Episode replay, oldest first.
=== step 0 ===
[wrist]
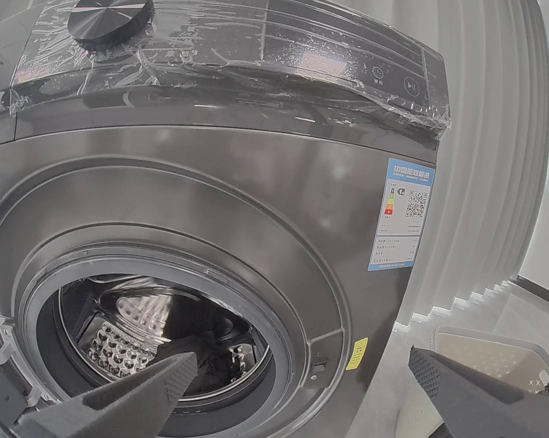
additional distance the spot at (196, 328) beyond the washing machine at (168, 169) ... 37.7 cm
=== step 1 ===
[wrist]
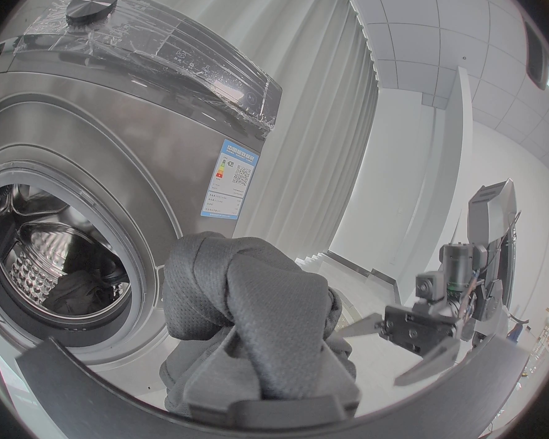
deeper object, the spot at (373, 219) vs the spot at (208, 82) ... The spot at (373, 219)
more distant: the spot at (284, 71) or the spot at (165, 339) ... The spot at (284, 71)
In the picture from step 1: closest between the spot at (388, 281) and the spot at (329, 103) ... The spot at (329, 103)
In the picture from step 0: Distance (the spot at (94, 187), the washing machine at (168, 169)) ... 6.1 cm
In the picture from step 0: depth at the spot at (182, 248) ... 17.6 cm
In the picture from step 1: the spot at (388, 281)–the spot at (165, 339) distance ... 270.4 cm
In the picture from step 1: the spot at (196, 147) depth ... 17.0 cm
